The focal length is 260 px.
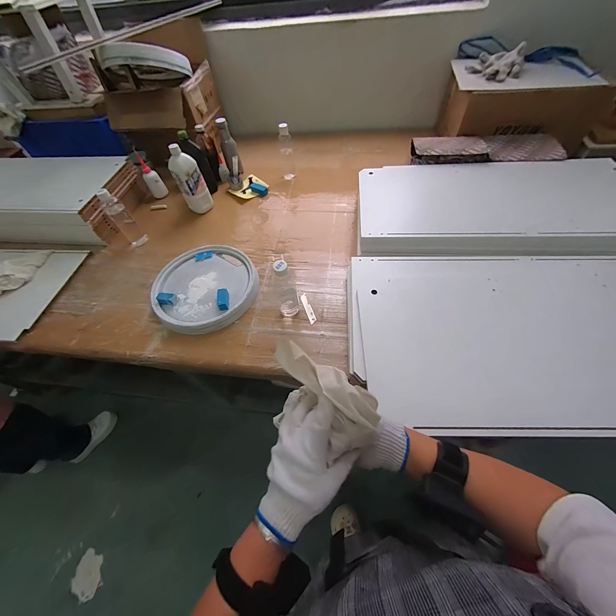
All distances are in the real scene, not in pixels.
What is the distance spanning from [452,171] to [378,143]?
0.542m

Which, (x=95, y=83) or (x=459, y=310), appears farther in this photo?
(x=95, y=83)

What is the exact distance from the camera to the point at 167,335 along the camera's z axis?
0.702 meters

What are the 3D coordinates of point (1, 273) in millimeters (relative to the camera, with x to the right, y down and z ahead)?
(-923, -103, 780)

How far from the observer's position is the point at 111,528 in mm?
1128

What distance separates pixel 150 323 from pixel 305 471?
2.071ft

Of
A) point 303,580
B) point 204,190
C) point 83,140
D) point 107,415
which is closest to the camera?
point 303,580

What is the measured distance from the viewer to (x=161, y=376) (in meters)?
1.152

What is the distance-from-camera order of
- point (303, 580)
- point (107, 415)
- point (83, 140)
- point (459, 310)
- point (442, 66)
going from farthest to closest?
point (107, 415)
point (83, 140)
point (442, 66)
point (459, 310)
point (303, 580)

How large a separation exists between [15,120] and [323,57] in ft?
4.482

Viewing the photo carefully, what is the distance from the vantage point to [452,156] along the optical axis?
890mm

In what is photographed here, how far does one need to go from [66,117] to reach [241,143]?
771 mm

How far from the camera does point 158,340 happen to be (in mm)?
693

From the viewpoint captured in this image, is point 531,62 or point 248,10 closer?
point 531,62

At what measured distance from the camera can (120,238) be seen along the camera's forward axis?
3.154 ft

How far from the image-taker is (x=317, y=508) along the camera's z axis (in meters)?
0.294

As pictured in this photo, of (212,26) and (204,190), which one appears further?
(212,26)

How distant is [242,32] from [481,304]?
149.3cm

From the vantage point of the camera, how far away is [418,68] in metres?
1.119

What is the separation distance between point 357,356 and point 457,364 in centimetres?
39.6

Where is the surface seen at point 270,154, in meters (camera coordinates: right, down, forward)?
(-0.206, -0.845, 1.426)

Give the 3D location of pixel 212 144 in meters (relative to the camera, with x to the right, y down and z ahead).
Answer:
(-0.382, -0.652, 1.031)

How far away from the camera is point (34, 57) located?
0.918 meters
